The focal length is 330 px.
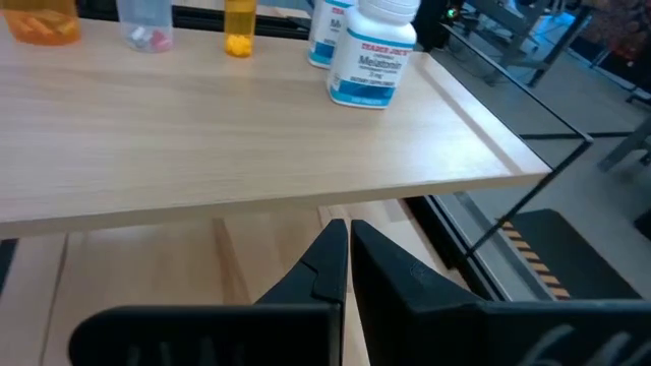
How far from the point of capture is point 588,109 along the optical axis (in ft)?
10.085

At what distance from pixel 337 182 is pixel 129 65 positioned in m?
0.164

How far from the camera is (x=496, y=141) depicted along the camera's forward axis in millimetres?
272

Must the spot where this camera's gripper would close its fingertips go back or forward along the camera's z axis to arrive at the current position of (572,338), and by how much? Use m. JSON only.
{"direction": "back", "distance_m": 0.073}

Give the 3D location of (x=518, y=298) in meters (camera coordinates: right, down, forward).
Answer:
(0.800, 0.469, 1.354)

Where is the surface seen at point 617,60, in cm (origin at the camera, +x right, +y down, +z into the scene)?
(304.5, -128.1, 340.3)

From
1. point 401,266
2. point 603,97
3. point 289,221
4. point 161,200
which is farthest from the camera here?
point 603,97

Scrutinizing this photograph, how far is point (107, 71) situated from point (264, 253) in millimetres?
190

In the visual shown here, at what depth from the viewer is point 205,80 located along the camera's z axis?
0.763 ft

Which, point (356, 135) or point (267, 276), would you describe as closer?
point (356, 135)

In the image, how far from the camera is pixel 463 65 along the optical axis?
313.9 centimetres

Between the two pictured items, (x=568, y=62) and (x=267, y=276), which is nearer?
(x=267, y=276)

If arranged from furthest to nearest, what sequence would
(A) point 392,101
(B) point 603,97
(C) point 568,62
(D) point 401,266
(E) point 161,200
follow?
(C) point 568,62
(B) point 603,97
(A) point 392,101
(E) point 161,200
(D) point 401,266

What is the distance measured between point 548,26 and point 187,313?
4.295 meters

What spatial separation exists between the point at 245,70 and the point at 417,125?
140 mm

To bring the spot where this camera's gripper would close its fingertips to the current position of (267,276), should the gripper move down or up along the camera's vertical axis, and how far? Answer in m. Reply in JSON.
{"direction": "down", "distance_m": 0.063}

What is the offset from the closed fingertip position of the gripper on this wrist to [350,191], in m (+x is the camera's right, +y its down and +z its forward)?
(0.005, -0.014, 0.081)

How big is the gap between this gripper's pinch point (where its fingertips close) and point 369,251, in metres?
0.028

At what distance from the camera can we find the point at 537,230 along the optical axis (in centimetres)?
168.9

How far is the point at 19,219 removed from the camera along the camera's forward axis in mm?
132

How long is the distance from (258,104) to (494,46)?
3801 mm

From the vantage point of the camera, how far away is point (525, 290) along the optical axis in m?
1.394

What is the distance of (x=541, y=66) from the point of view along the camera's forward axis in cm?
321.6

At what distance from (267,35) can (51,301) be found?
527 mm

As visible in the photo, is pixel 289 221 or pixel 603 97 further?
pixel 603 97

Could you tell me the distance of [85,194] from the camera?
0.147 meters

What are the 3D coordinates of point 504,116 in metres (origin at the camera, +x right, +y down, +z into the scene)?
(1.403, -0.528, 2.569)
